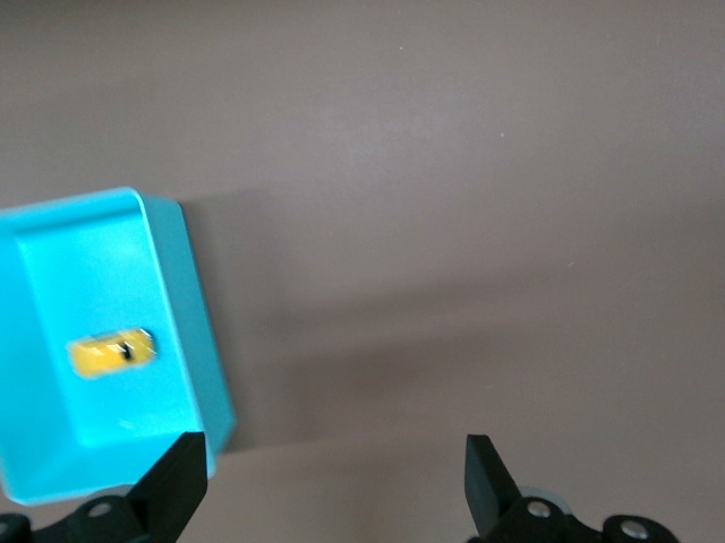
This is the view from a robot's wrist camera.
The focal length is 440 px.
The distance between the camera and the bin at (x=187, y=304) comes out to 20 inches.
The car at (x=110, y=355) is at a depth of 21 inches.
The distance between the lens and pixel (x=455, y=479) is 23 inches.
